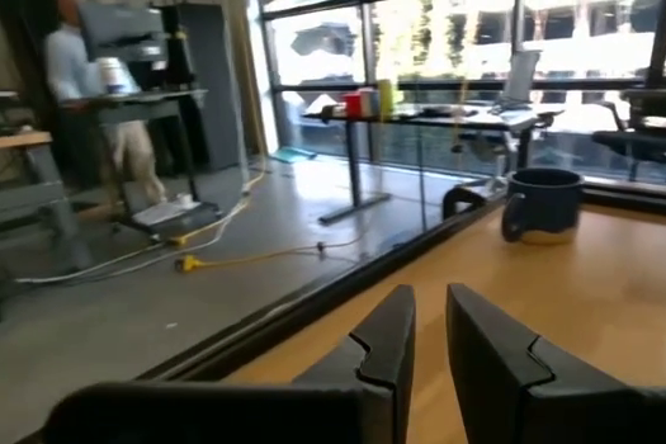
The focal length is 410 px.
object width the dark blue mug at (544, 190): 10.2cm
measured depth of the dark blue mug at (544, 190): 54.2cm
